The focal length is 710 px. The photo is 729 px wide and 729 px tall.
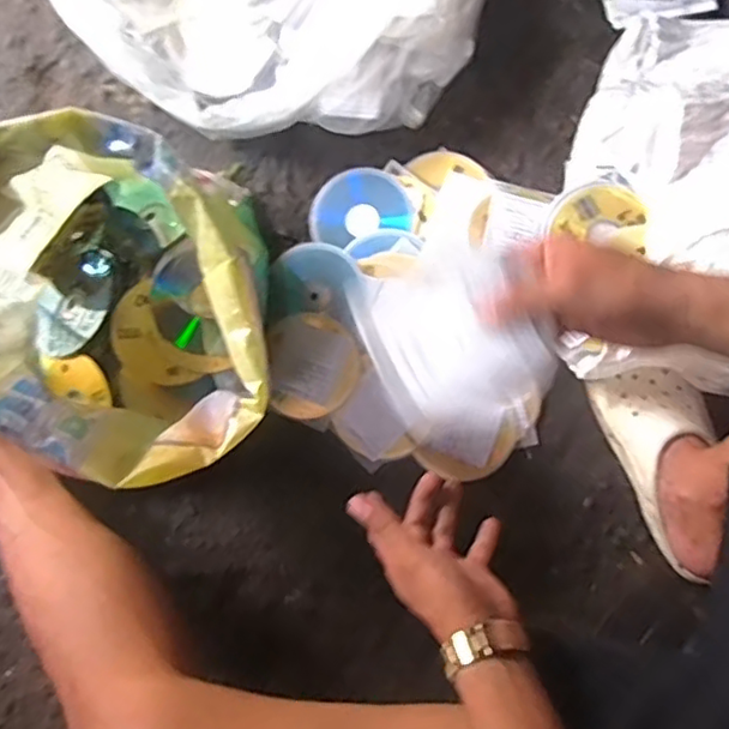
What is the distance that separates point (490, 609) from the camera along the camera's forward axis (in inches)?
19.35

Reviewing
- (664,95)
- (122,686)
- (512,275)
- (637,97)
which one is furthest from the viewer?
(637,97)

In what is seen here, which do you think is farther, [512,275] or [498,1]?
[498,1]

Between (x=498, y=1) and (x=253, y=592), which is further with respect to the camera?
(x=498, y=1)

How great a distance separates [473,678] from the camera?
0.463 metres

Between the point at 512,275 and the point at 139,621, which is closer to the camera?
the point at 512,275

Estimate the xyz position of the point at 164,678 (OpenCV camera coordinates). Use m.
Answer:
(-0.145, 0.227, 0.519)

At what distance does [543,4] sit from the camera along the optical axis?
2.749 ft

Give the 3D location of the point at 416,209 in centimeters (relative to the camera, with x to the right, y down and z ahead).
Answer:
(6.0, -17.7, 80.0)

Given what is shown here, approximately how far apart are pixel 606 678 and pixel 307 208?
576mm

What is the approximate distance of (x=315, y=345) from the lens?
79.3 centimetres

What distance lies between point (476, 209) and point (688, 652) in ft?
1.583

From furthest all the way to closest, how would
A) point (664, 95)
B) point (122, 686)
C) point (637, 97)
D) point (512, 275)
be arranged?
point (637, 97), point (664, 95), point (122, 686), point (512, 275)

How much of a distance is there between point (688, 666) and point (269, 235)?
0.602 meters

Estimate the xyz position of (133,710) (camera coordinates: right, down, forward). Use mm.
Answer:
(-160, 240, 497)

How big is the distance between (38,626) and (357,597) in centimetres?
31.7

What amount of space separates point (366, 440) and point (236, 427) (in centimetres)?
23.4

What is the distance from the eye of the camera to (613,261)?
427mm

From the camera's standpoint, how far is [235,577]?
759 millimetres

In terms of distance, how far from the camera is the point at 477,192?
0.790m

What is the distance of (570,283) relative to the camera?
1.389 ft

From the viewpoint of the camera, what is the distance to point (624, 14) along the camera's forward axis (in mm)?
826

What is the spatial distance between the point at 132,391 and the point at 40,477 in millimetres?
117
